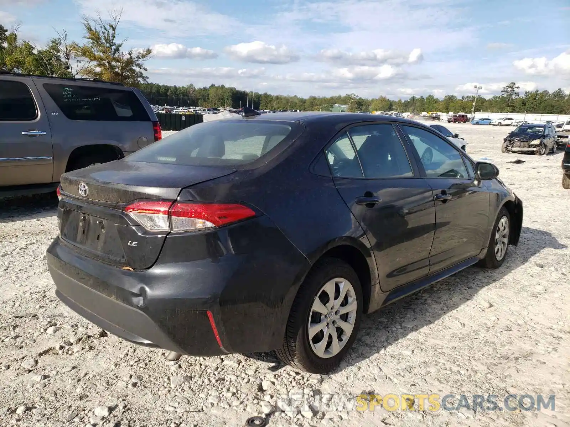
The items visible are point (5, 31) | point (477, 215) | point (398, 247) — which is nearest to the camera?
point (398, 247)

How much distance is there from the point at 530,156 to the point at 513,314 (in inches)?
762

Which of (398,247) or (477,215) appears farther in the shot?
(477,215)

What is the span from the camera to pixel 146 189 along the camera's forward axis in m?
2.25

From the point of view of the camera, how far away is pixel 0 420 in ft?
7.54

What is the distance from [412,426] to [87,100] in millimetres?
6631

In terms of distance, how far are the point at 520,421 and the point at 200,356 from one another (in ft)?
5.97

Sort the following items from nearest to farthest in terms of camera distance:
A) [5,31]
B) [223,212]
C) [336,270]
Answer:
[223,212]
[336,270]
[5,31]

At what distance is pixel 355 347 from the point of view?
3.12m

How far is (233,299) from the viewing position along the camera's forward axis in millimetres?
2203

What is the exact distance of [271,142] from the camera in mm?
2809

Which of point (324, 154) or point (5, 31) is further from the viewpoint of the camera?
point (5, 31)

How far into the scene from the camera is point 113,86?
7270 millimetres

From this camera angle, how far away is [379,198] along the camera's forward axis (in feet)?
9.89

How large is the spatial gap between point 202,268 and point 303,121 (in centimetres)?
138

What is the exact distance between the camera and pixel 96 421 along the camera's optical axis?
7.57 feet

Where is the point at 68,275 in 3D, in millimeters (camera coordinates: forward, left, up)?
(2631, 1313, -380)

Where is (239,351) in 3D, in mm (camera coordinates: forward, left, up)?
(2340, 247, -746)

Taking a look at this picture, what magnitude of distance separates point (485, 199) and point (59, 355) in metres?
3.92

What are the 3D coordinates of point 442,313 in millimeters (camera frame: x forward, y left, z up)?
(3732, -1356, -861)

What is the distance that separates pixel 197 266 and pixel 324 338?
3.32 feet

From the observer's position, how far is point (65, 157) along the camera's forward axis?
651cm

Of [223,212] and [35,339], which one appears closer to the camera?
[223,212]
